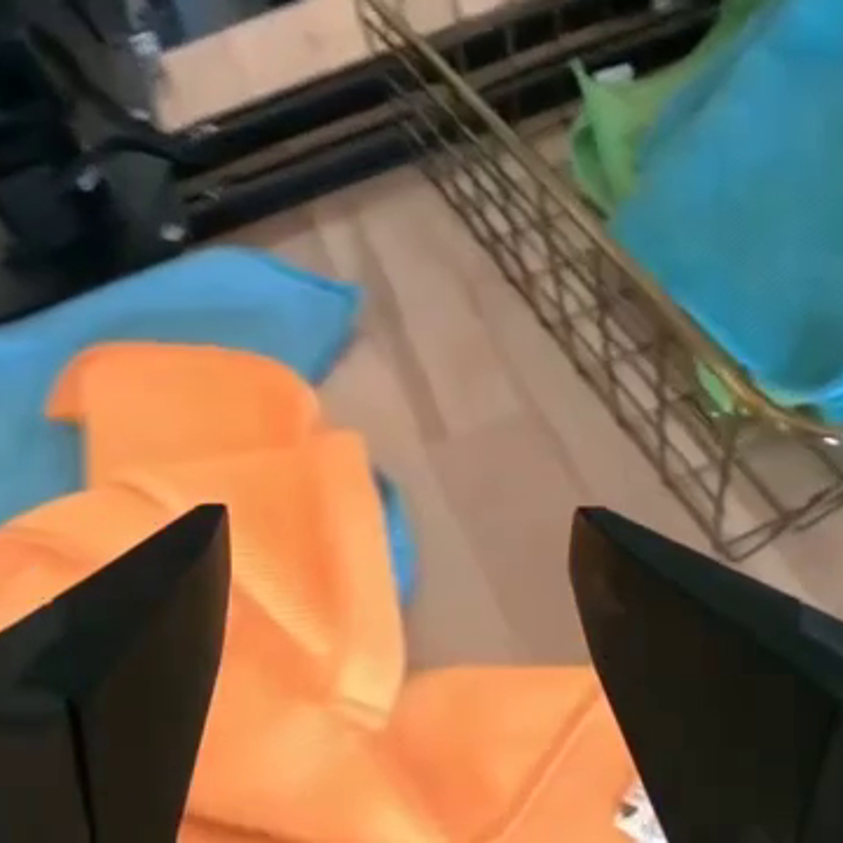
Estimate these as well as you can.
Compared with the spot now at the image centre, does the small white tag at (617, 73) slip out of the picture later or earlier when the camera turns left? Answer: Earlier.
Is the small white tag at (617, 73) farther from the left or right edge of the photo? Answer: Left.
